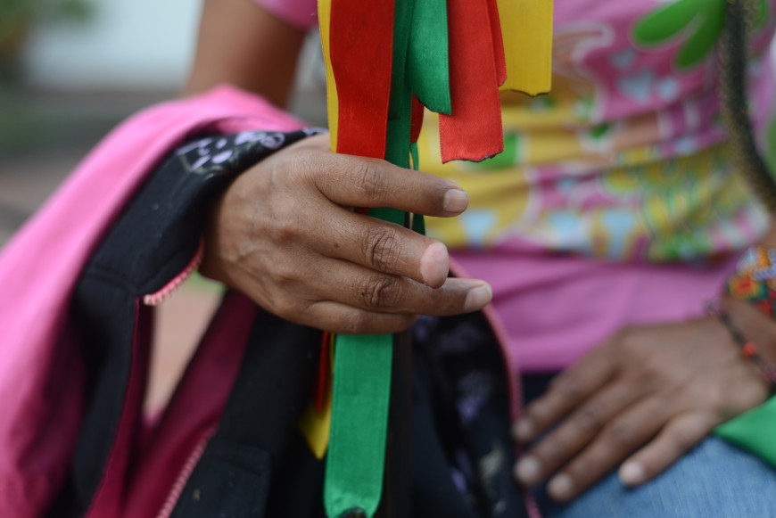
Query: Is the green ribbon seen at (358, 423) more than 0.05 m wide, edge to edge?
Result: No.
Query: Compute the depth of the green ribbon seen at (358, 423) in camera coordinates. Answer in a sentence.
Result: The green ribbon seen at (358, 423) has a depth from the camera of 0.506 m.
